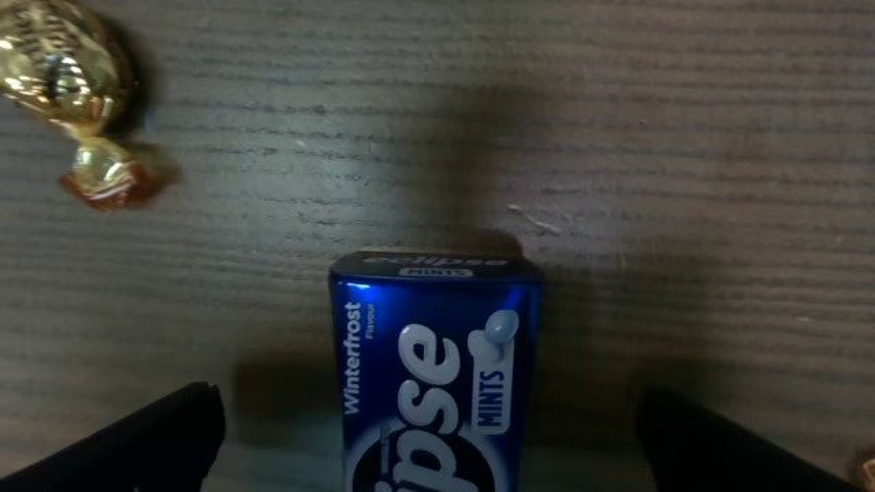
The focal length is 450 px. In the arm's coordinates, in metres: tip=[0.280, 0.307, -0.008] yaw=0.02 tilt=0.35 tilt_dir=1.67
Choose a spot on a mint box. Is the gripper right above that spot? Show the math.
Mint box: pixel (436, 369)
Where the gripper would land: (436, 387)
Gap right in the image ≈ 0.001 m
Gap up in the image ≈ 0.013 m
Image right, in the arm's axes = (cos(yaw), sin(yaw)) = (cos(0.02), sin(0.02)) = (1.000, 0.020)
Image up, in the arm's axes = (-sin(yaw), cos(yaw)) = (-0.020, 1.000)
Move = gap right × image right + gap up × image up = 0.001 × (1.000, 0.020) + 0.013 × (-0.020, 1.000) = (0.001, 0.013) m
Target = tip + move = (0.280, 0.307) + (0.001, 0.013) = (0.281, 0.320) m
Length of the move = √(0.001² + 0.013²) = 0.013 m
Lined up (within 0.02 m)? 0.013 < 0.02, so yes
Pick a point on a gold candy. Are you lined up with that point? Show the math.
Gold candy: pixel (62, 82)
Where the gripper would land: (436, 387)
Gap right in the image ≈ -0.070 m
Gap up in the image ≈ 0.061 m
Image right, in the arm's axes = (cos(yaw), sin(yaw)) = (cos(0.02), sin(0.02)) = (1.000, 0.020)
Image up, in the arm's axes = (-sin(yaw), cos(yaw)) = (-0.020, 1.000)
Move = gap right × image right + gap up × image up = -0.070 × (1.000, 0.020) + 0.061 × (-0.020, 1.000) = (-0.071, 0.060) m
Target = tip + move = (0.280, 0.307) + (-0.071, 0.060) = (0.209, 0.367) m
Length of the move = √((-0.071)² + 0.060²) = 0.093 m
Lined up (within 0.02 m)? 0.093 ≥ 0.02, so no
